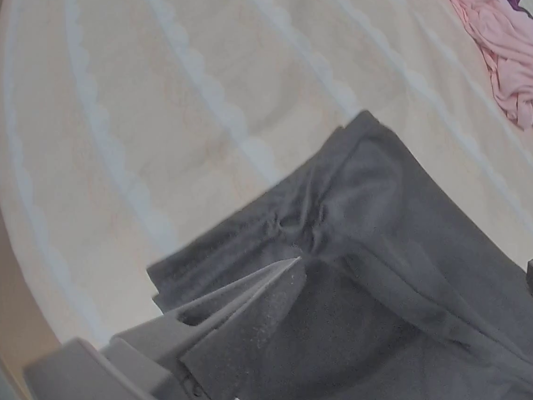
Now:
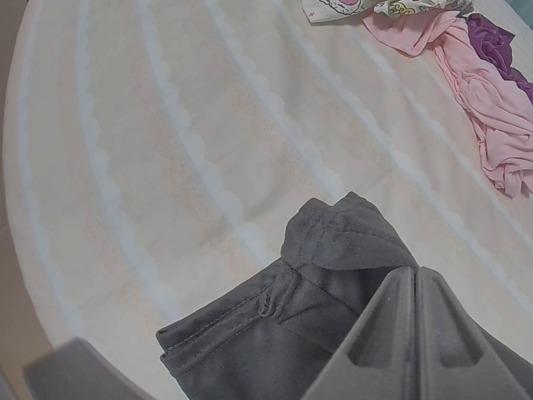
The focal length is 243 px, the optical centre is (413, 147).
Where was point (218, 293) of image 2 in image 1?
[221, 217]
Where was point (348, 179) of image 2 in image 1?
[361, 94]
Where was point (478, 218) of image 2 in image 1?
[493, 145]
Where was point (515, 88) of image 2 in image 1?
[527, 19]
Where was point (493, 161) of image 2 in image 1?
[505, 90]
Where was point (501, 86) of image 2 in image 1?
[512, 16]
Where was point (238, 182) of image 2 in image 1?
[242, 94]
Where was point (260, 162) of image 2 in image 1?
[266, 74]
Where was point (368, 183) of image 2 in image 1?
[382, 99]
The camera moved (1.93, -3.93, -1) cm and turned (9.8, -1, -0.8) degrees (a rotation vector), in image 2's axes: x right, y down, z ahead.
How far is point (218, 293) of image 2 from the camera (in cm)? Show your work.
In image 1: (221, 217)
Lens distortion: too large to triangulate
Estimated depth ~ 12.2 cm
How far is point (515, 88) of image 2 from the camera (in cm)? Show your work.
In image 1: (527, 19)
Lens distortion: too large to triangulate
Estimated depth ~ 33.2 cm
